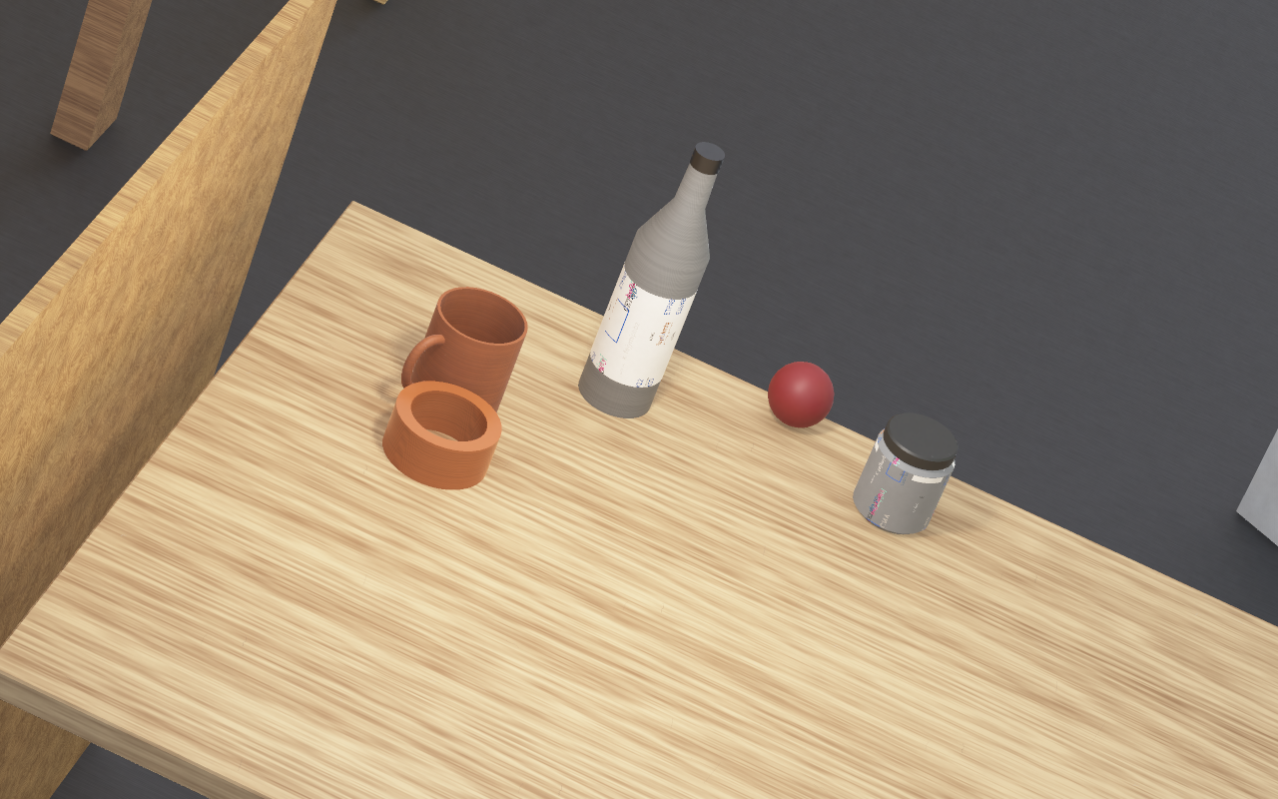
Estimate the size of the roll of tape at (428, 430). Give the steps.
Physical size: about 10.3 cm
Endpoints: (391, 417), (493, 454)
Size in pixels = sqrt((493 - 391)^2 + (454 - 417)^2) = 109 px
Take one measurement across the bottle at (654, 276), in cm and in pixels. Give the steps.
Physical size: about 7.4 cm
Endpoints: (624, 264), (695, 293)
Size in pixels = sqrt((695 - 624)^2 + (293 - 264)^2) = 77 px
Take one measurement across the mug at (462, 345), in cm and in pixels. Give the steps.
Physical size: about 9.0 cm
Endpoints: (426, 332), (514, 365)
Size in pixels = sqrt((514 - 426)^2 + (365 - 332)^2) = 94 px
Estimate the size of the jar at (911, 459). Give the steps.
Physical size: about 11.8 cm
Endpoints: (881, 528), (930, 419)
Size in pixels = sqrt((930 - 881)^2 + (528 - 419)^2) = 120 px
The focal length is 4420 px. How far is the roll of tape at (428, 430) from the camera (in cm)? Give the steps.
Depth = focal length * physical size / size in pixels = 4420 * 10.3 / 109 = 417.7 cm
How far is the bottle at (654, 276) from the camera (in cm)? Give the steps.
Depth = focal length * physical size / size in pixels = 4420 * 7.4 / 77 = 424.8 cm
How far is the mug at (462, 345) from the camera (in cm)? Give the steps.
Depth = focal length * physical size / size in pixels = 4420 * 9.0 / 94 = 423.2 cm
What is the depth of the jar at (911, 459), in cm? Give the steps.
Depth = focal length * physical size / size in pixels = 4420 * 11.8 / 120 = 434.6 cm
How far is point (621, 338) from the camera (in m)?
4.323
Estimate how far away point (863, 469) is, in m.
4.374
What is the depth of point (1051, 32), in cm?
703.8
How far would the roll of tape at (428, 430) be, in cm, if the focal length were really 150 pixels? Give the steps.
Depth = focal length * physical size / size in pixels = 150 * 10.3 / 109 = 14.2 cm
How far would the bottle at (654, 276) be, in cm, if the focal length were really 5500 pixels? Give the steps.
Depth = focal length * physical size / size in pixels = 5500 * 7.4 / 77 = 528.6 cm
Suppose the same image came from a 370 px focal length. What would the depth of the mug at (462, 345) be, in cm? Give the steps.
Depth = focal length * physical size / size in pixels = 370 * 9.0 / 94 = 35.4 cm
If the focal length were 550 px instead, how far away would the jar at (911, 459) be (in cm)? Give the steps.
Depth = focal length * physical size / size in pixels = 550 * 11.8 / 120 = 54.1 cm
